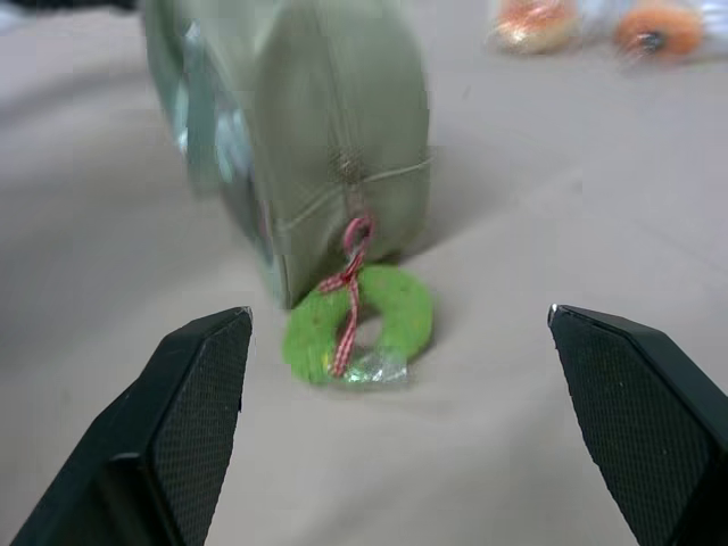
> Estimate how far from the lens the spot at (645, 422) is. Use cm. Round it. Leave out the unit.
7
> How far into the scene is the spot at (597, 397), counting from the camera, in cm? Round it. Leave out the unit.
8
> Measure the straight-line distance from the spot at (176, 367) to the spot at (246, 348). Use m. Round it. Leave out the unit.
0.03
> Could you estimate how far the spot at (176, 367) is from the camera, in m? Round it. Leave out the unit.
0.07
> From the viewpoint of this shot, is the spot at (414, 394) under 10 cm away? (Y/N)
N
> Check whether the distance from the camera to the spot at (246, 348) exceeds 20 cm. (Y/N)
N
